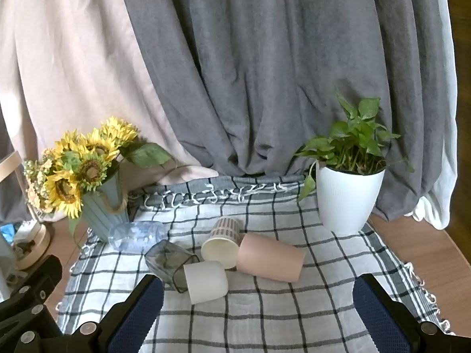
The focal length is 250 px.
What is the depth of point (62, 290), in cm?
40.0
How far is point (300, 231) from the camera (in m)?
0.520
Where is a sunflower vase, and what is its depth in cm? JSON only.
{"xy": [104, 209], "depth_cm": 46.1}
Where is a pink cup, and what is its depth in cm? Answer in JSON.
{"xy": [270, 258], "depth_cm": 39.5}
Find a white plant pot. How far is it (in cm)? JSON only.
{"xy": [348, 199], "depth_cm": 43.6}
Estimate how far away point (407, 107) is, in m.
0.381
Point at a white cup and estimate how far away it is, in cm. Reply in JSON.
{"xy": [206, 282], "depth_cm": 36.2}
